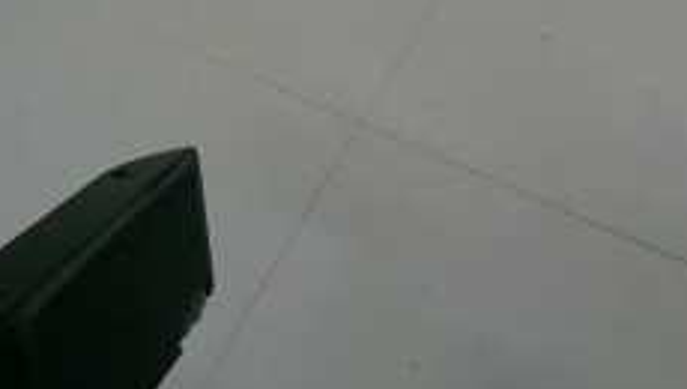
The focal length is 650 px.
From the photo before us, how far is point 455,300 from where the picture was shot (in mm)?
186

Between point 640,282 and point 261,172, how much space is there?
12.1 centimetres

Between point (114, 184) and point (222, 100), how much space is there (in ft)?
0.481

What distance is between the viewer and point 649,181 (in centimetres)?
18.1

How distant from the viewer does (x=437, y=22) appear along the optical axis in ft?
0.719

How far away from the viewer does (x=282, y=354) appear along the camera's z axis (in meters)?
0.195

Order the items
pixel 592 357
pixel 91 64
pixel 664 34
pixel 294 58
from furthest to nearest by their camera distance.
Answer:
pixel 91 64
pixel 294 58
pixel 664 34
pixel 592 357

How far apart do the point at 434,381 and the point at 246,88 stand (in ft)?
0.382

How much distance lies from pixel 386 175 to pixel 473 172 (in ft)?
0.089

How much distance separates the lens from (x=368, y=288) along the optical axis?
194 mm

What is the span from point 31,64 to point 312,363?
159 millimetres

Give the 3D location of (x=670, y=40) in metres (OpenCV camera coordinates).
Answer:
(0.106, -0.050, 0.194)

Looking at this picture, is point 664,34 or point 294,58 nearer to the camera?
point 664,34

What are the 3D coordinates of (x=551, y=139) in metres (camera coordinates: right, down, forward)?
(0.064, -0.017, 0.194)

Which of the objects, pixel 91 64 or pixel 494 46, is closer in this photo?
pixel 494 46

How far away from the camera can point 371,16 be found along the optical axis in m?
0.227

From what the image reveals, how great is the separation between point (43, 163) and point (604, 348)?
7.59 inches

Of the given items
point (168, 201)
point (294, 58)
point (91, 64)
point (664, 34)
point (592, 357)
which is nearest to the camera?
point (168, 201)

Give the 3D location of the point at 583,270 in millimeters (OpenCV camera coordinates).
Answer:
(68, 22, 178)

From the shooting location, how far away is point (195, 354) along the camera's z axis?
202 mm

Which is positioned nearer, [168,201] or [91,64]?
[168,201]

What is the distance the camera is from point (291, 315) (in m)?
0.198

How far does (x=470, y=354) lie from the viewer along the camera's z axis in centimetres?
17.9
